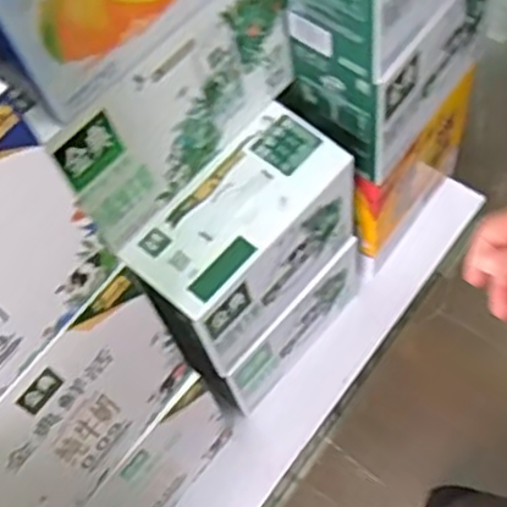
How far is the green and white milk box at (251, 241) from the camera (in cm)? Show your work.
Edge pixels: (172, 323), (348, 153)
True span ≈ 31.7 cm
Span in the image = √((348 − 172)² + (323 − 153)²) = 245 px
Focal length ≈ 810 px
Distance = focal length × true span ÷ span in the image = 810 × 31.7 ÷ 245 = 104.8 cm
